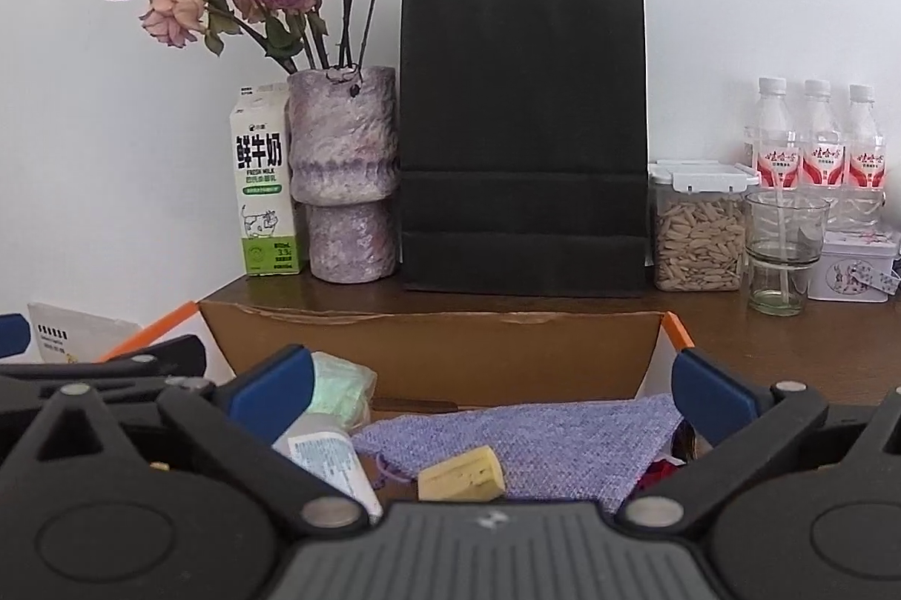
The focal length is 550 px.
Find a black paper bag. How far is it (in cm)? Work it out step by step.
Pixel: (523, 138)
Edge pixels: (401, 95), (645, 97)
Apparent span = sqrt((645 - 401)**2 + (97 - 95)**2) = 244 px
Physical span ~ 25.2 cm
Distance from the camera = focal length * physical span / apparent span = 550 * 25.2 / 244 = 56.8 cm
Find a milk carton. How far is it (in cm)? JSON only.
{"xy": [260, 198], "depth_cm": 63.9}
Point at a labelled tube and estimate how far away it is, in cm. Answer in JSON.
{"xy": [335, 458], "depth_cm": 20.4}
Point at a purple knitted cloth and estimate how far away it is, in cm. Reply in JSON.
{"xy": [554, 435], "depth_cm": 22.4}
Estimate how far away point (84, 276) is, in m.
0.868
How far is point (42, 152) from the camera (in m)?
0.828
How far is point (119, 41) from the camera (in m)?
0.741
